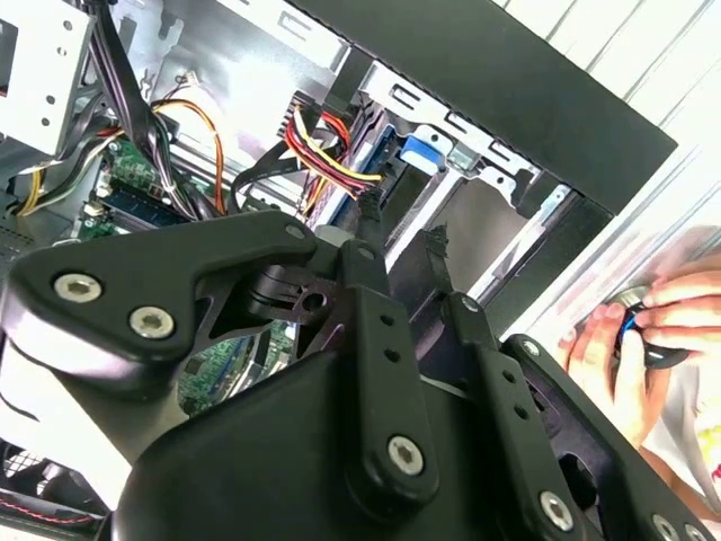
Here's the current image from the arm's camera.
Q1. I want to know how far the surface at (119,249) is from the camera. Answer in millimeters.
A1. The camera is 77 millimeters from the surface at (119,249).

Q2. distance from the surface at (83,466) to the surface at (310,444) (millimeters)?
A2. About 34 millimeters, straight-line.

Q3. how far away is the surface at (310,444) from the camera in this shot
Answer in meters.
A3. About 0.067 meters.

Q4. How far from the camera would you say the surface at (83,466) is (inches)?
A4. I'd say 2.6 inches.

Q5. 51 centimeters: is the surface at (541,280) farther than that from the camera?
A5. no

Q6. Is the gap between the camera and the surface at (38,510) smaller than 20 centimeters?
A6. no

